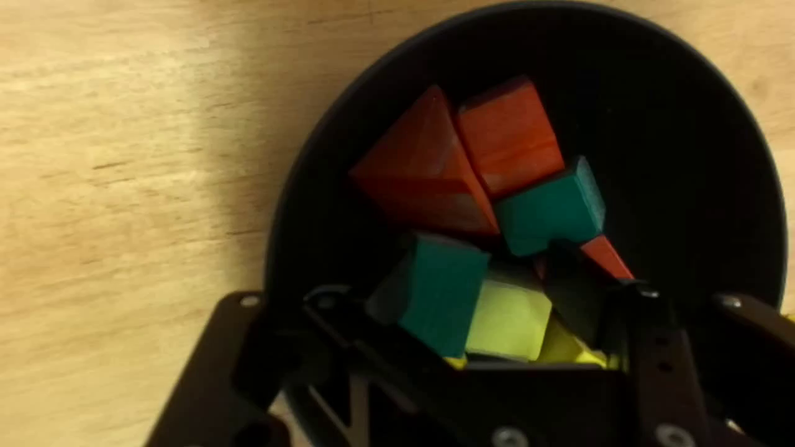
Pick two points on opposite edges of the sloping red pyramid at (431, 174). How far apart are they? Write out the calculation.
Actual size ~ 3.6 cm
Endpoints: (373, 200), (468, 159)
Size in pixels = sqrt((468 - 373)**2 + (200 - 159)**2) = 103 px
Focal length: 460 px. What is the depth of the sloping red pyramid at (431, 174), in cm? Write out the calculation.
Depth = focal length * actual size / size in pixels = 460 * 3.6 / 103 = 16.1 cm
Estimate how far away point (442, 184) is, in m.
0.149
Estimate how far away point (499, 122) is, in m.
0.151
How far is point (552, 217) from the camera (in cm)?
15.9
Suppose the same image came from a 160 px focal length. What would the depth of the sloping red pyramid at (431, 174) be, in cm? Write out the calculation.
Depth = focal length * actual size / size in pixels = 160 * 3.6 / 103 = 5.6 cm
